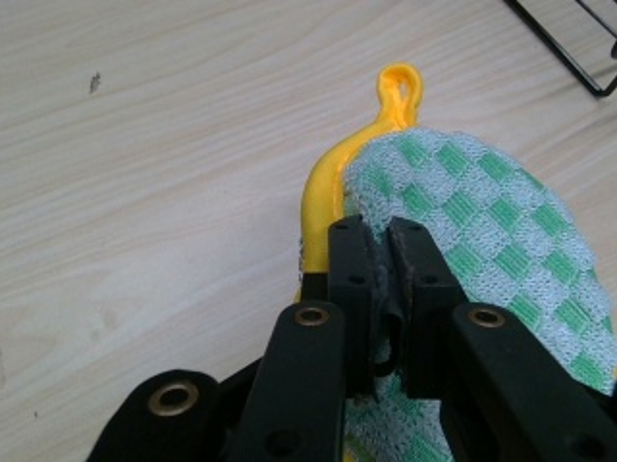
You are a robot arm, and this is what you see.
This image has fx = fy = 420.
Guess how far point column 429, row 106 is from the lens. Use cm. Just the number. 23.9
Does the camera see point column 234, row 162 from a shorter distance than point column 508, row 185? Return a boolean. false
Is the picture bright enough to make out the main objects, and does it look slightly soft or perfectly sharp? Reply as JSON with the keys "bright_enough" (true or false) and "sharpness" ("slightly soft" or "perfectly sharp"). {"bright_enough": true, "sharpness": "slightly soft"}
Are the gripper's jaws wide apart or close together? The gripper's jaws are close together.
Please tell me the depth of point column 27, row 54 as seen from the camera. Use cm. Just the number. 27.7
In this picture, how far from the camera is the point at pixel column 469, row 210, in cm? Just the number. 13.0
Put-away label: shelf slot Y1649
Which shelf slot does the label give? The label gives shelf slot Y1649.
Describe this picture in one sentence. A black gripper is over a green and pale blue checkered pad with a yellow part that ends in a loop, on a light wood-grain surface.
